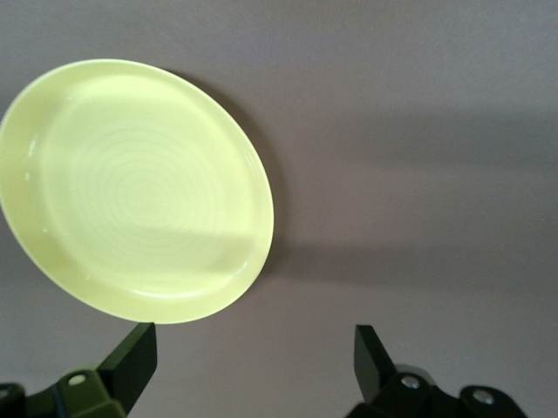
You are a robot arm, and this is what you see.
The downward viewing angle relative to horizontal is 67 degrees.
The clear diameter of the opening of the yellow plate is 17 centimeters.
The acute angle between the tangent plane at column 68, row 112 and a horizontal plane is 8 degrees.
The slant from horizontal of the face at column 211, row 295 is 20 degrees.
